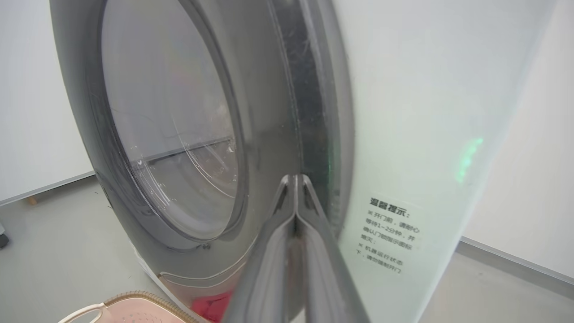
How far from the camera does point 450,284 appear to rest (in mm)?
602

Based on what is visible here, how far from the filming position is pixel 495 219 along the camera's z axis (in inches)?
21.11

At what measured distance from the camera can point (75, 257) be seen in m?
0.556

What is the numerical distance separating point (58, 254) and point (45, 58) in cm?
61.1

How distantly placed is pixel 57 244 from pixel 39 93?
49.0 centimetres

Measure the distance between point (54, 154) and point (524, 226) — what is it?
1.461 metres

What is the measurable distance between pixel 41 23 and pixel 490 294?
1.543 metres

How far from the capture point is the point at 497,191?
0.517 meters

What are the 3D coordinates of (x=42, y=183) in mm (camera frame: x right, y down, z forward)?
(-867, 83, 757)

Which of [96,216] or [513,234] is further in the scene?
[96,216]

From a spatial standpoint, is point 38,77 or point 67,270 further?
point 38,77

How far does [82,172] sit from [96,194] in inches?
6.32

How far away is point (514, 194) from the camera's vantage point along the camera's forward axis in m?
0.501

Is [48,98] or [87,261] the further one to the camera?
[48,98]

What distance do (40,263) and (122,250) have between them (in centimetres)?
18.6

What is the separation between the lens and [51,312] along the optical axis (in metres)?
0.428

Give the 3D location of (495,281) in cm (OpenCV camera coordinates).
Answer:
(61.7, 35.0, 59.6)

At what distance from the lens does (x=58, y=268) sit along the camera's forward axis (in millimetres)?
520

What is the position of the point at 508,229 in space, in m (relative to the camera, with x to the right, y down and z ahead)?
(0.576, 0.177, 0.528)

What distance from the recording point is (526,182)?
48.1cm

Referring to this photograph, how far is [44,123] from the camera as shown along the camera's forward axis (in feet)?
2.336
